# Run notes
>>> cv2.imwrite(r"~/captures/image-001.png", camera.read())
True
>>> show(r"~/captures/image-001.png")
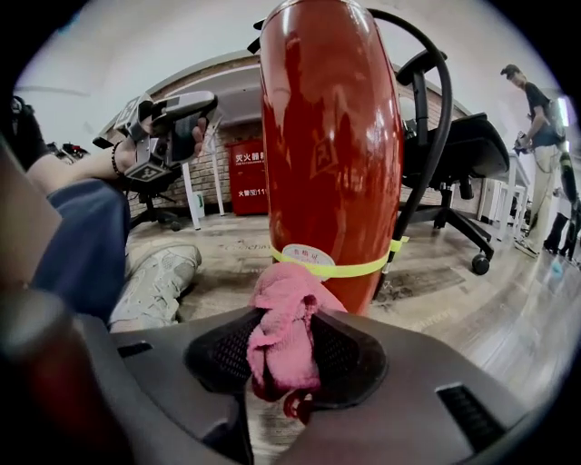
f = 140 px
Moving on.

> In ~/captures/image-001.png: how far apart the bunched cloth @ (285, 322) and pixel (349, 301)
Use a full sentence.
In the real scene, the bunched cloth @ (285, 322) and pixel (349, 301) are separated by 63 mm, point to point.
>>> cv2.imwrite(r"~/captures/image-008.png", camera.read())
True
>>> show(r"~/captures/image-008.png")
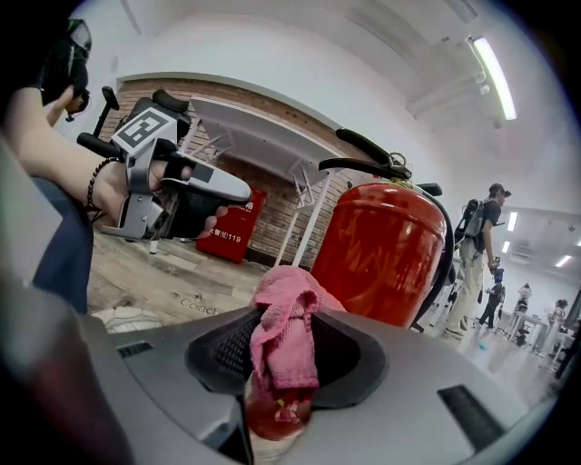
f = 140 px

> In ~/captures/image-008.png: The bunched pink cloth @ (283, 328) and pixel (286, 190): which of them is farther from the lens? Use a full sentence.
Between the bunched pink cloth @ (283, 328) and pixel (286, 190), the more distant from the lens is pixel (286, 190).
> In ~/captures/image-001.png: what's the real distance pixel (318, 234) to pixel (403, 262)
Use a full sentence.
The 3D distance between pixel (318, 234) and pixel (403, 262) comes to 417 mm.
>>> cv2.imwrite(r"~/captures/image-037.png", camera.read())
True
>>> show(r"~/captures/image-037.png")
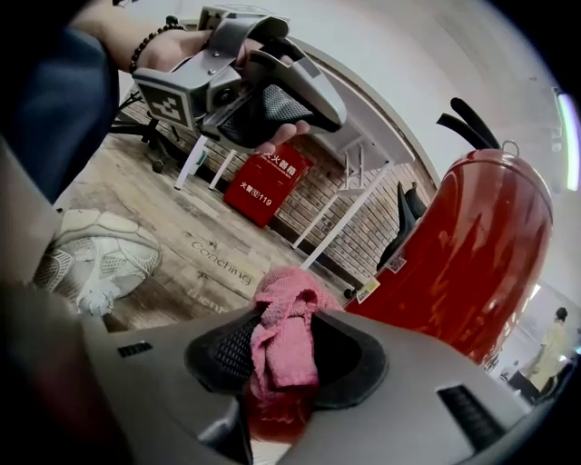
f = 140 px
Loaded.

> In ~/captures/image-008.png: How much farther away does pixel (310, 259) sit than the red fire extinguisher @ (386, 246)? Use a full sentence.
Taking the red fire extinguisher @ (386, 246) as the reference, pixel (310, 259) is farther away by 1144 mm.
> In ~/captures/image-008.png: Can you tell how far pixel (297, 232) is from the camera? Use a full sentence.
The range from the camera to pixel (297, 232) is 1174 mm.
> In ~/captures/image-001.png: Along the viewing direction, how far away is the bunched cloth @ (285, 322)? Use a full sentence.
The depth of the bunched cloth @ (285, 322) is 78 mm.
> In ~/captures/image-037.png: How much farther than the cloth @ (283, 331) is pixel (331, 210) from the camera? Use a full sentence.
The front-to-back separation from the cloth @ (283, 331) back to pixel (331, 210) is 971 mm.
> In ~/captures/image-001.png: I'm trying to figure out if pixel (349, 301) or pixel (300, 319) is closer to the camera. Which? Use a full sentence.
Depth-wise, of pixel (349, 301) and pixel (300, 319), the nearer is pixel (300, 319).
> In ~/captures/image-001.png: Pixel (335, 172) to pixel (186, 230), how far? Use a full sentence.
Going straight from pixel (335, 172) to pixel (186, 230) covers 925 mm.
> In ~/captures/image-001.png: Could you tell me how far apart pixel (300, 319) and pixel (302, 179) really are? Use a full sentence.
Pixel (300, 319) and pixel (302, 179) sit about 95 mm from each other.
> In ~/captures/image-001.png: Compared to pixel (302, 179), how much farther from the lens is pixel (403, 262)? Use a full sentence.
The depth offset of pixel (403, 262) relative to pixel (302, 179) is 253 mm.
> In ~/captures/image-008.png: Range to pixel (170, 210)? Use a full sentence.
Measured from the camera, pixel (170, 210) is 141 mm away.
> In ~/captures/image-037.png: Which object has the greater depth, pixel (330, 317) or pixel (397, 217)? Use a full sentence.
Of pixel (330, 317) and pixel (397, 217), the more remote from the camera is pixel (397, 217).
